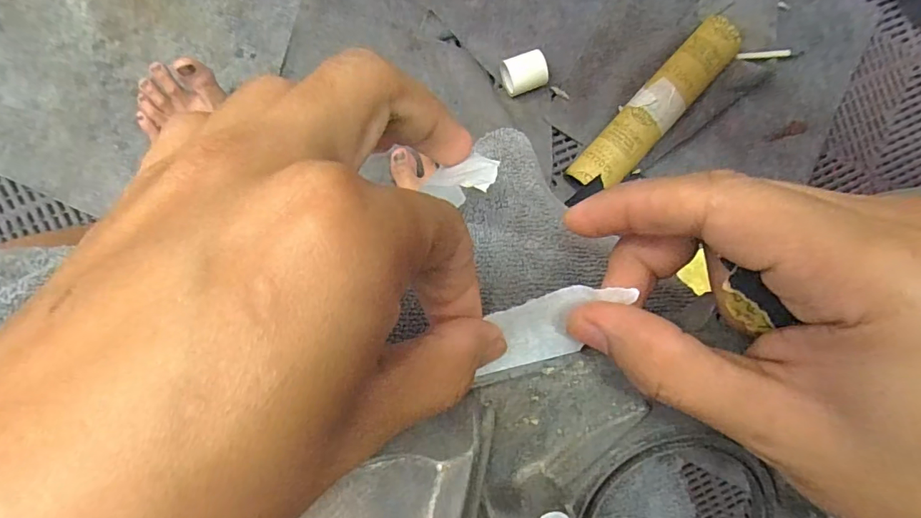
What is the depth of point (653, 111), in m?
0.629
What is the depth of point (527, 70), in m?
0.624
